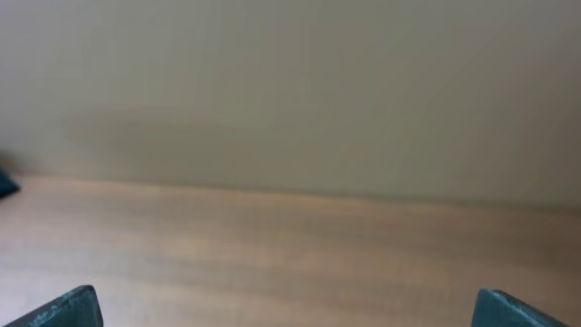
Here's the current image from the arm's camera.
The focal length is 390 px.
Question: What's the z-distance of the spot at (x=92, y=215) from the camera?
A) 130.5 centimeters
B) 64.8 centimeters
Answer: B) 64.8 centimeters

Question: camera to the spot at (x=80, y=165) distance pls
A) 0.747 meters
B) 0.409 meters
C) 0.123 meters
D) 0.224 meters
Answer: A) 0.747 meters

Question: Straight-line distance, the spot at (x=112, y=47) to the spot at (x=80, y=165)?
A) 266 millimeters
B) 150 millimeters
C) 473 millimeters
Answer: A) 266 millimeters

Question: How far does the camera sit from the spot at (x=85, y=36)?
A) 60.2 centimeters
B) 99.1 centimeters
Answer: A) 60.2 centimeters

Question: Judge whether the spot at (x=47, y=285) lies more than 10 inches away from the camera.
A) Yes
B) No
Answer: A) Yes

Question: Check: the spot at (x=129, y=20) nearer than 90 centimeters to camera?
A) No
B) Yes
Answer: B) Yes

